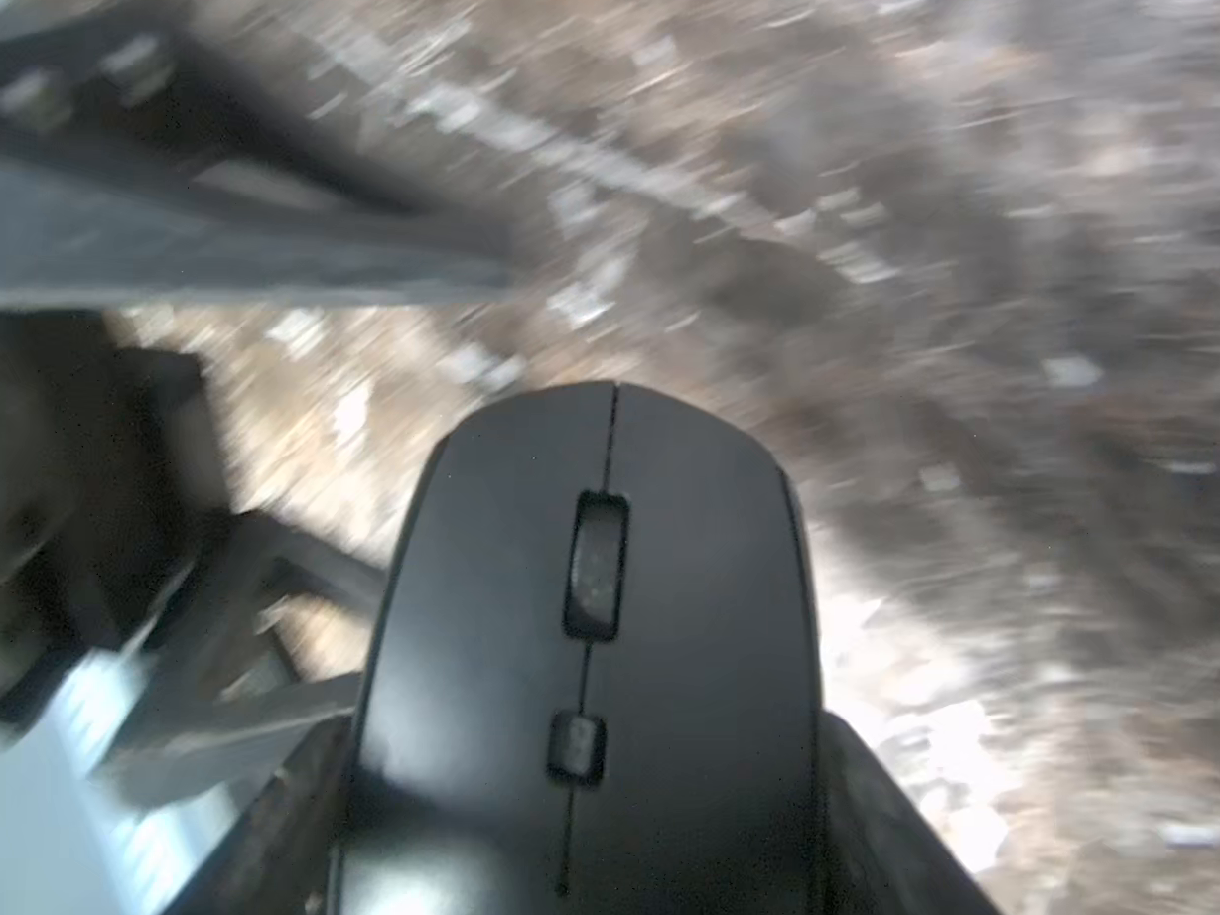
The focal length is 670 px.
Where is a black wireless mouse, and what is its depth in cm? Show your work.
Location: (594, 700)
Opposite edges: (369, 660), (817, 660)
Size in the image = 817 - 369 = 448 px
True size ≈ 5.9 cm
Depth = focal length * true size / size in the image = 670 * 5.9 / 448 = 8.8 cm
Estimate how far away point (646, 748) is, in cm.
8.2
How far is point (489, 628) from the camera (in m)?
0.088
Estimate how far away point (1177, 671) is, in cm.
15.6
